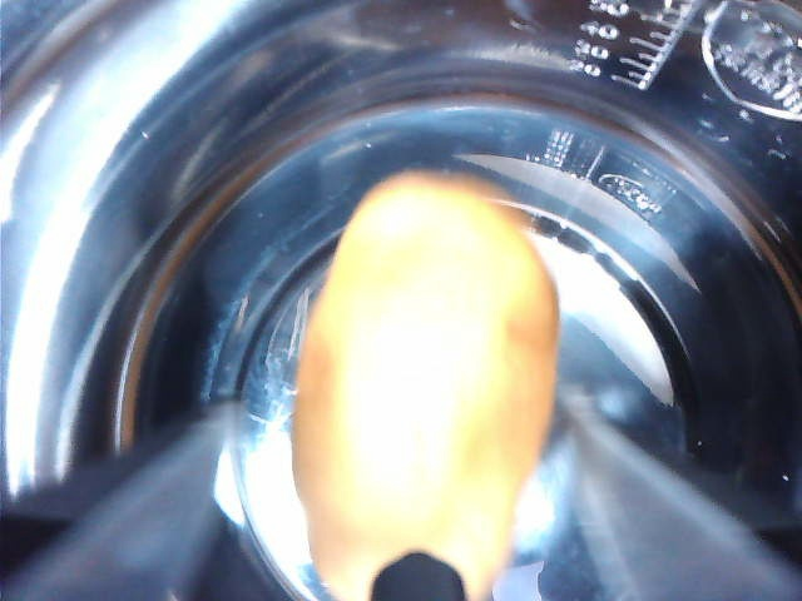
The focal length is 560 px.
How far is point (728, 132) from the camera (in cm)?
12.5
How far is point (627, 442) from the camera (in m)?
0.09
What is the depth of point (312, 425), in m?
0.09
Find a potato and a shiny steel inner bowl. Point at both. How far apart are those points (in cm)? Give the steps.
Potato: at (426, 415), depth ≈ 8.8 cm
Shiny steel inner bowl: at (114, 251), depth ≈ 13.5 cm
Gap in the image plane ≈ 7.8 cm
Depth gap = 13.5 - 8.8 = 4.7 cm
Straight-line distance = sqrt(gap in the image plane^2 + depth gap^2) = sqrt(7.8^2 + 4.7^2) = 9.1 cm
